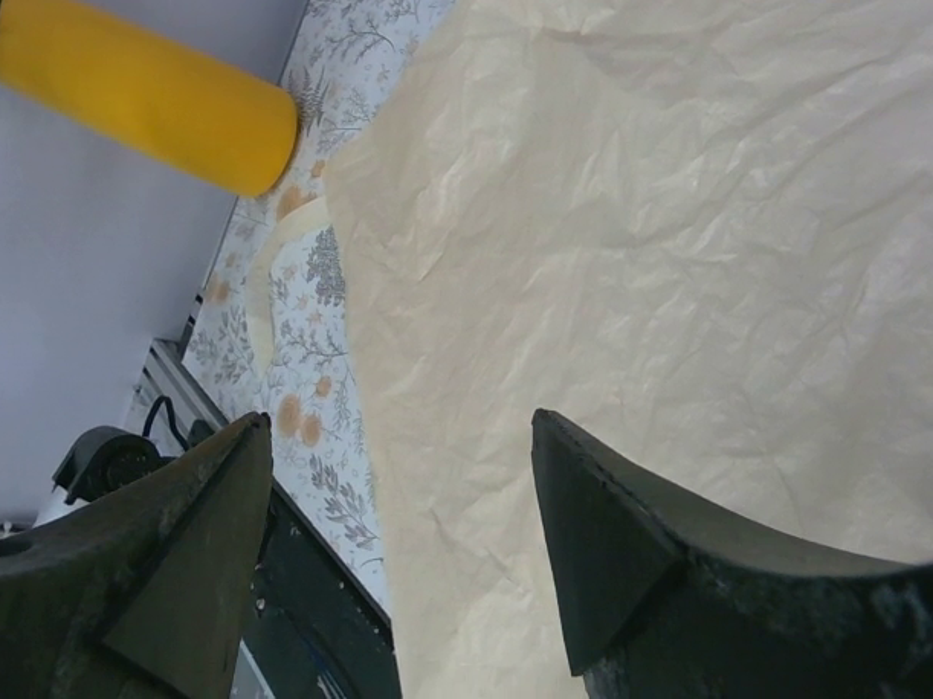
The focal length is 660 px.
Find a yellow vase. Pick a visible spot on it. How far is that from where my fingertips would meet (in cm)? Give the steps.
Where the fingertips would meet: at (401, 421), depth ~ 14.9 cm
Yellow vase: at (162, 96), depth ~ 59.5 cm
Ahead = object depth - fingertip depth = 59.5 - 14.9 = 44.6 cm
Right of the fingertips ~ -21.9 cm
Down from the fingertips ~ -23.9 cm
Total distance = sqrt(ahead**2 + right**2 + down**2) = sqrt(44.6**2 + (-21.9)**2 + (-23.9)**2) = 55.1 cm
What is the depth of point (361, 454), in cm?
50.9
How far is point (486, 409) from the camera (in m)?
0.42
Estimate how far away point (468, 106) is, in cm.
47.2
